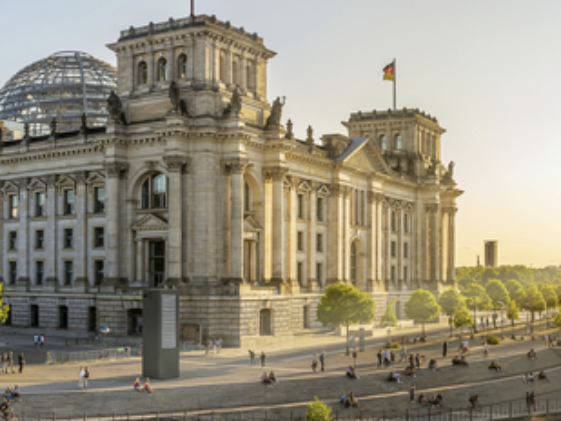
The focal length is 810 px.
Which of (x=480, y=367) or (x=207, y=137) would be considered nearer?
(x=480, y=367)

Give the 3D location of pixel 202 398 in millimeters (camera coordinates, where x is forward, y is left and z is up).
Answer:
(47418, 4573, -10986)

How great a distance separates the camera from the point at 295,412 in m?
46.2

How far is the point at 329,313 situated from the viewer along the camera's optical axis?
3088 inches

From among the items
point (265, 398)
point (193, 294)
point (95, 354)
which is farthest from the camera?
point (193, 294)

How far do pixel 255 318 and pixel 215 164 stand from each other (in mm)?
14894

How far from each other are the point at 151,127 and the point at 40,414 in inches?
1582

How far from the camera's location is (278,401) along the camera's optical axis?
4858 centimetres

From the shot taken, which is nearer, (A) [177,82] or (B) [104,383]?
(B) [104,383]

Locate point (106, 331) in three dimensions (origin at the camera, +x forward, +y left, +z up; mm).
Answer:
(71906, 15467, -10707)

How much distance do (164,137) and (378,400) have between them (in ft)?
119

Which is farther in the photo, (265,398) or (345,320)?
(345,320)

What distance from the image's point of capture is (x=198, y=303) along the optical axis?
73953 mm

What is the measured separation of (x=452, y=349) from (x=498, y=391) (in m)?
18.8

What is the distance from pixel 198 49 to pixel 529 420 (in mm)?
46413

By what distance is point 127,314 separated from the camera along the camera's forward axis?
7799 centimetres

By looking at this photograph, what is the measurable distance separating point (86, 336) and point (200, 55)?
95.6ft

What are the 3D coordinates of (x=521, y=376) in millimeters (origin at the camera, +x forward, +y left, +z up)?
(62165, -18412, -12679)

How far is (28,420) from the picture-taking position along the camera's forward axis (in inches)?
1605

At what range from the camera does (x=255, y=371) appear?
56.7 meters

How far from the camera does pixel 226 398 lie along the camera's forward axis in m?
47.8

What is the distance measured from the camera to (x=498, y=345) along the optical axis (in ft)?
262

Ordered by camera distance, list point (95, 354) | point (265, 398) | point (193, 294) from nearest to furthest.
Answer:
point (265, 398)
point (95, 354)
point (193, 294)
